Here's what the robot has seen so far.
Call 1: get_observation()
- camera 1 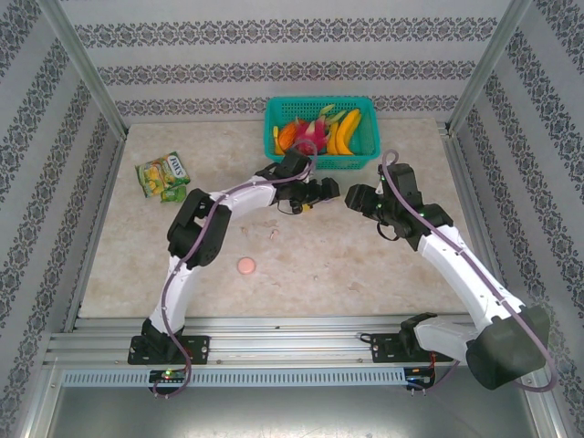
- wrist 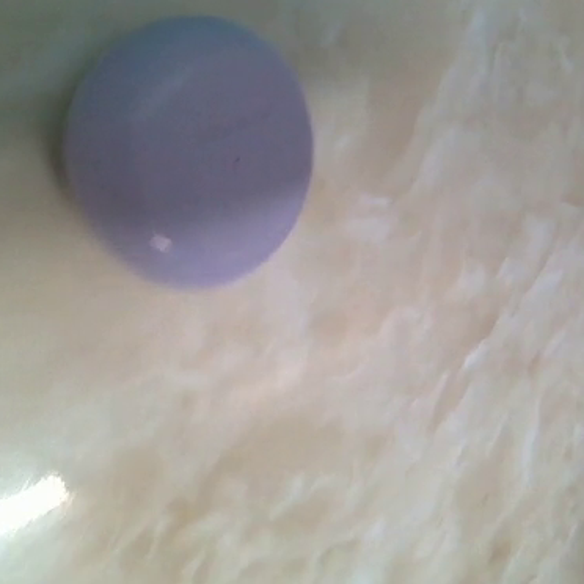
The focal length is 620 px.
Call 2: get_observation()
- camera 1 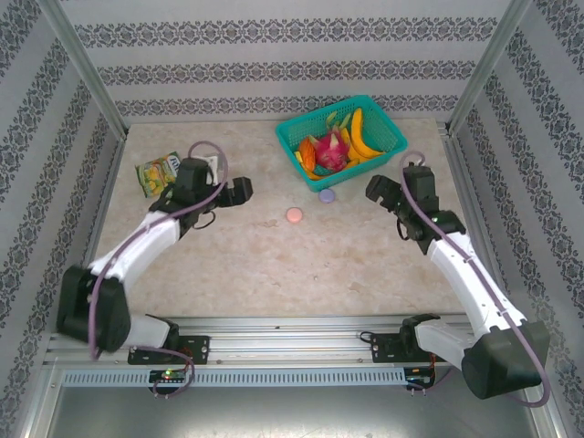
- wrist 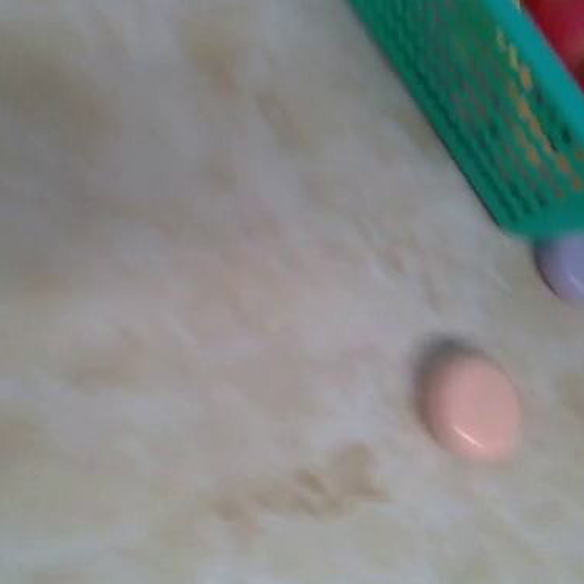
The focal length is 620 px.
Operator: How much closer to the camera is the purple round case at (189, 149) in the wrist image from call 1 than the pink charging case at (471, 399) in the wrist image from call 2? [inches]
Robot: 7.6 in.
